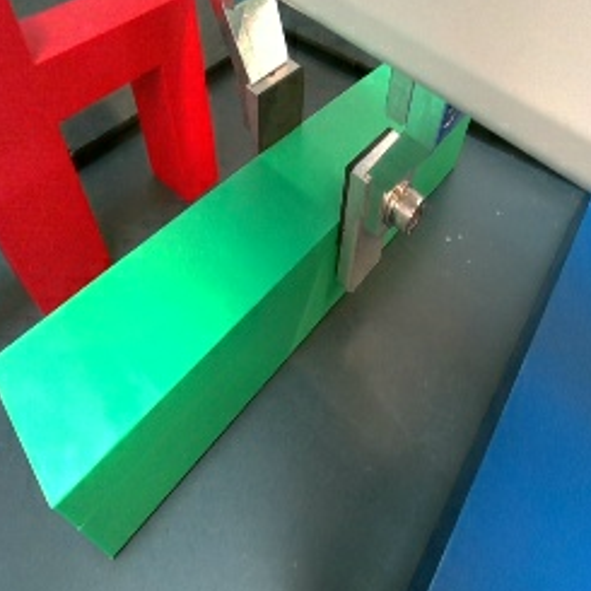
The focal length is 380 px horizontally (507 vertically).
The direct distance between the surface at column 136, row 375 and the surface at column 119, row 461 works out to 1.8 centimetres.
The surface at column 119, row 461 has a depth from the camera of 10.0 centimetres.
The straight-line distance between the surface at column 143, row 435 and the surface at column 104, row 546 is 3.4 centimetres.
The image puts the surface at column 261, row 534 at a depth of 11.0 centimetres.
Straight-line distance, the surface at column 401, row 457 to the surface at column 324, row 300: 4.9 centimetres.
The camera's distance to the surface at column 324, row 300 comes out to 14.2 centimetres.
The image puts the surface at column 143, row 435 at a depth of 10.3 centimetres.
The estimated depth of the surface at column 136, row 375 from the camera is 10.5 centimetres.
